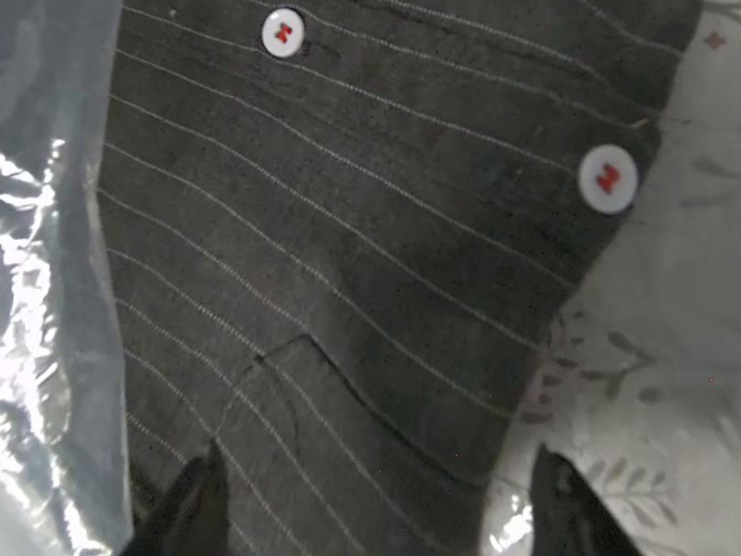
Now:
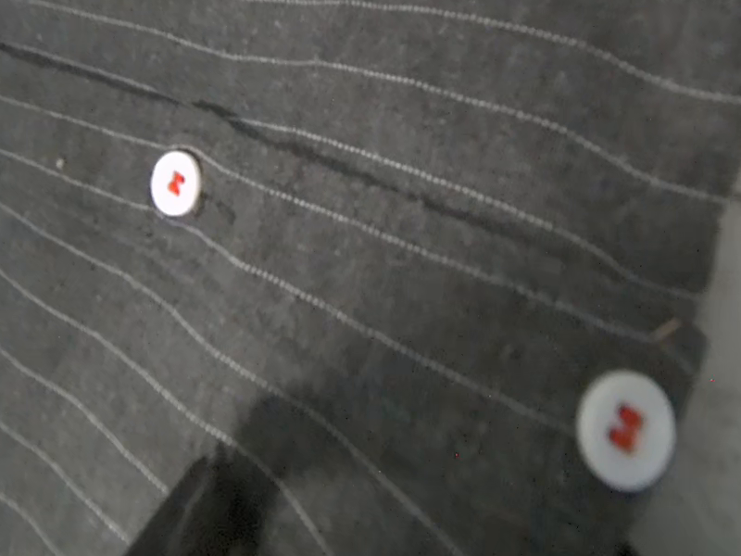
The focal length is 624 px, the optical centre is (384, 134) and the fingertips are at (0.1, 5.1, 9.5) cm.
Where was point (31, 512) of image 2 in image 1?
[153, 265]
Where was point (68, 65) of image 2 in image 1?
out of view
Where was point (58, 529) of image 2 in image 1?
[178, 274]
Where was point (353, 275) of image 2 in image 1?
[432, 90]
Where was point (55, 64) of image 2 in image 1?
out of view
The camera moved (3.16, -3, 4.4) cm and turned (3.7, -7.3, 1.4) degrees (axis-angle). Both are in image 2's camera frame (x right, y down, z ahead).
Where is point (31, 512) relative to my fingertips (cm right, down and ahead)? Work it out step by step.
Match in image 1: (153, 265)
Lens distortion: small
Corrected for the turn = (153, 265) rotated by (-3.7, 7.3, -1.4) degrees = (241, 307)
Parallax in x = 241 - 31 = 210 px
Pixels from centre = 241 - 384 = -143 px
Depth = (focal length * move right - pixels from centre * move ahead) / parallax = (624 * 3.16 - (-143) * 4.4) / 210 = (1971.84 - (-629.2)) / 210 = 2601.04 / 210 = 12.4 cm
Right of the camera ≈ -7.0 cm
Down from the camera ≈ 7.0 cm
From the fingertips = (right, down, depth) - fingertips = (-7.0, 7.0, 12.4) - (0.1, 5.1, 9.5) = (-7.1, 1.9, 2.9) cm
Between the fingers? no
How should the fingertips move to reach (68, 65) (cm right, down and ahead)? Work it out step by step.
Match in image 1: out of view, so can't triangulate
Depth ≈ 14.2 cm
Right of the camera = (x - centre x) * depth / focal length = (68 - 384) * 14.2 / 624 = -7.2 cm
Down from the camera = (y - centre y) * depth / focal length = (65 - 134) * 14.2 / 624 = -1.6 cm
From the fingertips = (right, down, depth) - fingertips = (-7.2, -1.6, 14.2) - (0.1, 5.1, 9.5) = (-7.3, -6.7, 4.7) cm
Between the fingers? no
